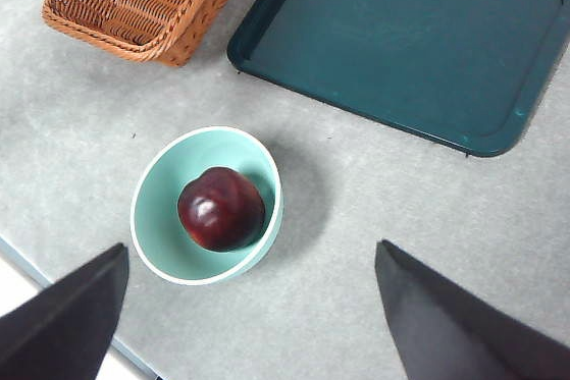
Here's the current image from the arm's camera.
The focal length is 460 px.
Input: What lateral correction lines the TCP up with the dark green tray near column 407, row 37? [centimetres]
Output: right by 13.2
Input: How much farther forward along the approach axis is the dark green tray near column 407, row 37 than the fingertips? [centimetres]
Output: 29.4
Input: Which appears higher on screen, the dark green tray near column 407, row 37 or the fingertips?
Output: the dark green tray near column 407, row 37
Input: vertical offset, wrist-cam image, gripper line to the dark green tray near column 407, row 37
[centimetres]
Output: up by 1.7
